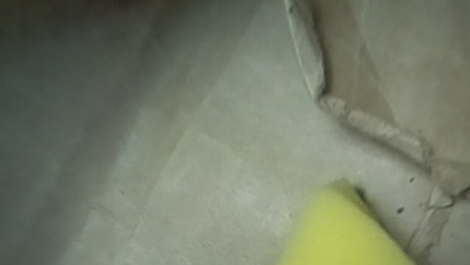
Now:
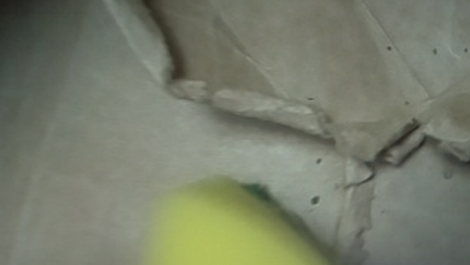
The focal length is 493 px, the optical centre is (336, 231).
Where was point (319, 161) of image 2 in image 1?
[411, 180]
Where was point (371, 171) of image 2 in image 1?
[451, 201]
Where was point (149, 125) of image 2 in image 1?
[285, 116]
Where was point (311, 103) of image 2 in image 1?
[420, 136]
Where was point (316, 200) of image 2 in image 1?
[401, 210]
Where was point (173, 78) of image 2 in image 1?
[322, 93]
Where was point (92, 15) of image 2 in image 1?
[262, 14]
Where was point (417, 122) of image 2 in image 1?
out of view
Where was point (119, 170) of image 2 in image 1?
[253, 145]
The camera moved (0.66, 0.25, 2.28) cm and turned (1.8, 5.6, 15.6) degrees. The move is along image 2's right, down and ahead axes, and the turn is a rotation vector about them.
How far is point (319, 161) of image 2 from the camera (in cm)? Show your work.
Match in image 1: (411, 180)
Lens distortion: small
Without the rotation = (411, 180) rotated by (-1.8, -5.6, -15.6) degrees = (349, 184)
Parallax in x = 349 - 319 = 30 px
Pixels from centre = 349 - 336 = 13 px
Depth = (focal length · move right - pixels from centre · move ahead) / parallax = (493 · 0.66 - 13 · 2.28) / 30 = (325.38 - 29.64) / 30 = 295.74 / 30 = 9.9 cm
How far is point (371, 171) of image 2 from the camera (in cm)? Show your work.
Match in image 1: (451, 201)
Lens distortion: small
Without the rotation = (451, 201) rotated by (-1.8, -5.6, -15.6) degrees = (392, 194)
Parallax in y = 194 - 171 = 23 px
Pixels from centre = 194 - 231 = -37 px
Depth = (focal length · move down - pixels from centre · move ahead) / parallax = (493 · 0.25 - (-37) · 2.28) / 23 = (123.25 - (-84.36)) / 23 = 207.61 / 23 = 9.0 cm
